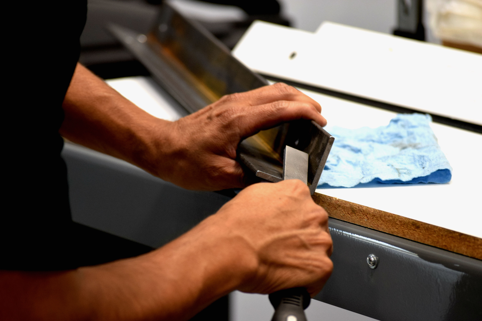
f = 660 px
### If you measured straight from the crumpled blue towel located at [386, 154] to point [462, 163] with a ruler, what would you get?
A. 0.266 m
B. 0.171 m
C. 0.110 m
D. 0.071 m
C

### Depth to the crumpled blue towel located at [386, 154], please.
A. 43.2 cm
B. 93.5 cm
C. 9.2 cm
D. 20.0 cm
B

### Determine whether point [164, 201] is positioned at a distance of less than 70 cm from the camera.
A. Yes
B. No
B

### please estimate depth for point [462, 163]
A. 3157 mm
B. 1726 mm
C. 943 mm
C

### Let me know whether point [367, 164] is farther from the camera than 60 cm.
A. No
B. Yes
B

